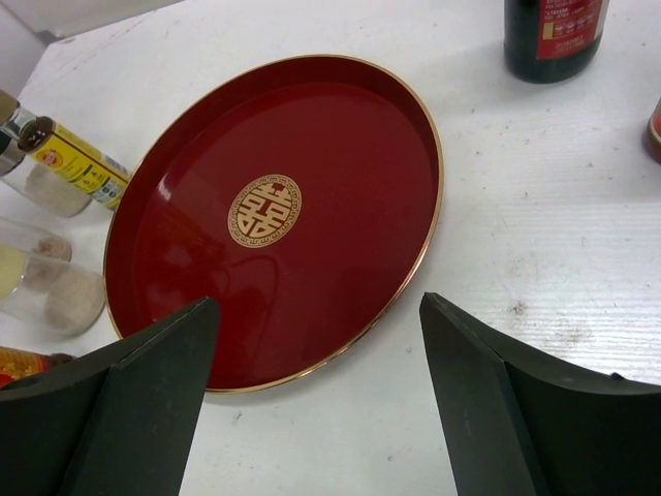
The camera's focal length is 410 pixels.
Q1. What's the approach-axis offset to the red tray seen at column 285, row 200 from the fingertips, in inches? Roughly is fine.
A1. 7 in or so.

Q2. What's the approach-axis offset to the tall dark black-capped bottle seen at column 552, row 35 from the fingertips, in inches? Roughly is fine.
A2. 8 in or so.

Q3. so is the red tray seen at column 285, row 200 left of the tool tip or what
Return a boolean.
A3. True

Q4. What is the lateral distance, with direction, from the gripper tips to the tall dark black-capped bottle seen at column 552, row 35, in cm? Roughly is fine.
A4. About 15 cm right.

